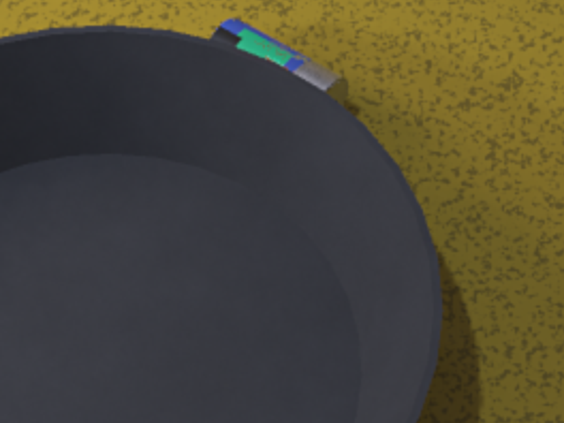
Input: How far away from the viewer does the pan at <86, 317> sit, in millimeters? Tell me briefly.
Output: The camera sees the pan at <86, 317> at a depth of 943 millimeters.
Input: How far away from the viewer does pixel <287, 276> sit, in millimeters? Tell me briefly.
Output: The camera sees pixel <287, 276> at a depth of 950 millimeters.
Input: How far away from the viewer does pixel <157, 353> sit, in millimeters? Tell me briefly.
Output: The camera sees pixel <157, 353> at a depth of 933 millimeters.
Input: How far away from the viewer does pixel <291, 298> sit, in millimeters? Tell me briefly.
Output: The camera sees pixel <291, 298> at a depth of 945 millimeters.
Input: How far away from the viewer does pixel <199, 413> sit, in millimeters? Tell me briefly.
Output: The camera sees pixel <199, 413> at a depth of 919 millimeters.
